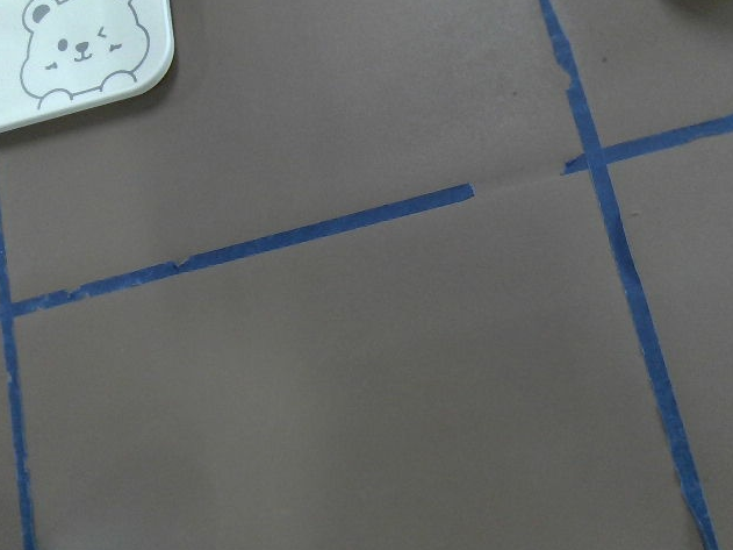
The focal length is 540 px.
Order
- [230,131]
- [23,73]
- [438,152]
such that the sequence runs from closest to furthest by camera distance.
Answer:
[438,152]
[230,131]
[23,73]

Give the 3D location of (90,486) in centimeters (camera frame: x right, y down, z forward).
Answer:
(-17.7, 13.6, 34.4)

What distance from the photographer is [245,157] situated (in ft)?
1.16

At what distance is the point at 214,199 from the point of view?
35.3 centimetres

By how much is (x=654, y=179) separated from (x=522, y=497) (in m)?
0.20

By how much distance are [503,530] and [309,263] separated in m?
0.19

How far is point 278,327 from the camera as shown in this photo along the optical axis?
13.20 inches

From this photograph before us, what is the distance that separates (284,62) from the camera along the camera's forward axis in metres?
0.36

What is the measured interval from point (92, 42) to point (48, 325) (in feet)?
0.66

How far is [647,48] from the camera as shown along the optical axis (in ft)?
1.04

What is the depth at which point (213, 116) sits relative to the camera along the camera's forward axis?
36.0 centimetres

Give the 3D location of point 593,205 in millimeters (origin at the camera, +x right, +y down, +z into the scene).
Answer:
(131, -40, 311)

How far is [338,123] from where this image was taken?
344 mm

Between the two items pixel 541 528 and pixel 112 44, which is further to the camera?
pixel 112 44

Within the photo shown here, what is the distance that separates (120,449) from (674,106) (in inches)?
15.64

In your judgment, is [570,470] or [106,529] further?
[106,529]

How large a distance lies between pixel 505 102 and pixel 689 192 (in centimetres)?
11.6

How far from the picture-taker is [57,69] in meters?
0.38

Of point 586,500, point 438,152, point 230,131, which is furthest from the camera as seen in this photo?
point 230,131

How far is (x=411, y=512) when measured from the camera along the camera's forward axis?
0.31 metres

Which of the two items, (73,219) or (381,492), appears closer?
(381,492)

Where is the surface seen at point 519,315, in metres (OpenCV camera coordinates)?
(0.089, 0.024, 0.311)

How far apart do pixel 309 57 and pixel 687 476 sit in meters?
0.33
